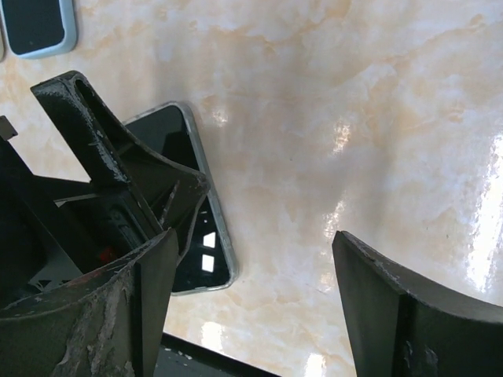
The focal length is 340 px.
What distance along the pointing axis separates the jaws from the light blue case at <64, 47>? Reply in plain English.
Counting only the direction the gripper points, the light blue case is ahead of the jaw tips by 20.2 cm.
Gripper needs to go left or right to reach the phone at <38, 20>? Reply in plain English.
Relative to the end effector, the phone at <38, 20> falls on the left.
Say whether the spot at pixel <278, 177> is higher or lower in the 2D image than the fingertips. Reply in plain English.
In the 2D image, the spot at pixel <278, 177> appears higher than the fingertips.
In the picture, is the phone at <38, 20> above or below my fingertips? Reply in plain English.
In the picture, the phone at <38, 20> is above the fingertips.
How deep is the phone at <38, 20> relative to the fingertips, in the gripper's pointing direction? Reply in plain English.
The forward distance from the fingertips along the approach axis to the phone at <38, 20> is 22.1 cm.
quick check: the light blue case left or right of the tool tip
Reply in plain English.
From the hand's current position, the light blue case is to the left.
